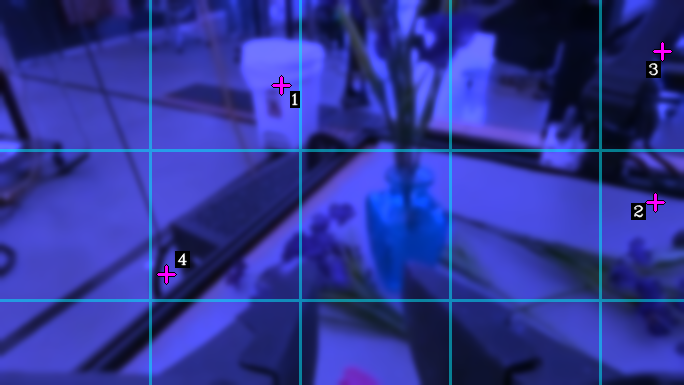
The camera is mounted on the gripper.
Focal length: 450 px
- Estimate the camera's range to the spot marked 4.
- ~140 centimeters
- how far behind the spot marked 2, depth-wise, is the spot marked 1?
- ~185 centimeters
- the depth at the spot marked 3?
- ~60 centimeters
